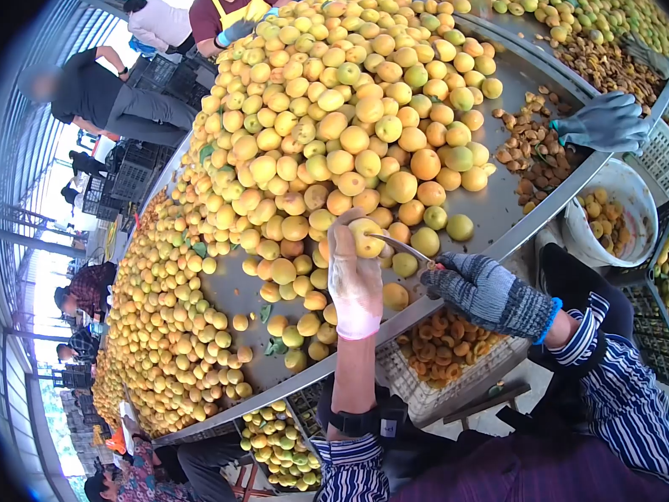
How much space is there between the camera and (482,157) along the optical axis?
0.358 metres

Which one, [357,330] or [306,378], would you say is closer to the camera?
[357,330]

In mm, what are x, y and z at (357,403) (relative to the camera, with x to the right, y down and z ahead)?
(25, 190, 284)

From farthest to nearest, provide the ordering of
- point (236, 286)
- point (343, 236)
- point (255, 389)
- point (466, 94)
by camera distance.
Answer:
point (236, 286) > point (255, 389) > point (466, 94) > point (343, 236)

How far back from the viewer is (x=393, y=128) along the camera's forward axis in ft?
1.222

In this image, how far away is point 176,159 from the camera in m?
0.965

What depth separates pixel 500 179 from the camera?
364mm

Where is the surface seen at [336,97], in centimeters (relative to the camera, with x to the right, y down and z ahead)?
(-0.1, -26.8, 39.9)

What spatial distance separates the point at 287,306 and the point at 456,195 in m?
0.418

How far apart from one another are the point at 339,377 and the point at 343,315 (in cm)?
8.4

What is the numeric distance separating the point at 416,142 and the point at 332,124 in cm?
14.4

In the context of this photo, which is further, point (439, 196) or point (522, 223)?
point (439, 196)

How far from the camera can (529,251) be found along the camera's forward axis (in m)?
0.636

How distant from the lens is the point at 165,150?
1.686 m

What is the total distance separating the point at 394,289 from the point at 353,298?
14.4 centimetres

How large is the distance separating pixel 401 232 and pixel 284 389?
1.203 feet

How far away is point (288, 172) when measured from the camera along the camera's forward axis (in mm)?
465

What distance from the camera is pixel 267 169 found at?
0.455m

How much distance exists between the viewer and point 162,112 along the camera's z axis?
1.258 metres

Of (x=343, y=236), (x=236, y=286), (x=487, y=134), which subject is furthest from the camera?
(x=236, y=286)

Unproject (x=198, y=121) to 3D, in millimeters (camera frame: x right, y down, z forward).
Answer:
(-379, -354, 577)

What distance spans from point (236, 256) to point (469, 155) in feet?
1.930
